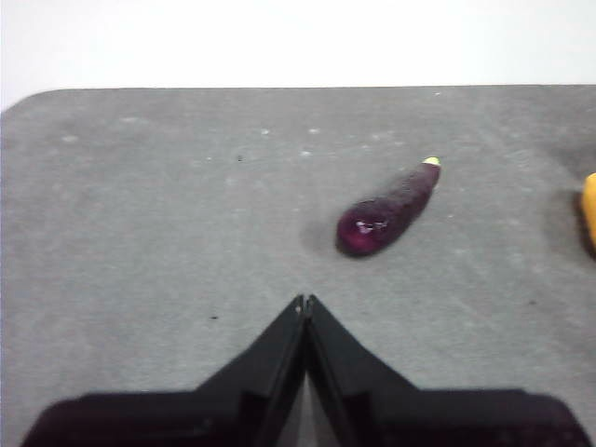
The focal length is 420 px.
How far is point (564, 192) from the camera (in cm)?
42.2
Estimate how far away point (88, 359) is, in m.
0.250
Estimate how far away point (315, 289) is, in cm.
30.1
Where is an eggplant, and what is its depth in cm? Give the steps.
Pixel: (373, 223)
Edge pixels: (382, 194), (405, 229)
Span in the image = sqrt((405 - 382)^2 + (229 - 194)^2) = 42 px
Actual span ≈ 3.4 cm
Distance from the camera = focal length * actual span / span in the image = 420 * 3.4 / 42 = 34.0 cm
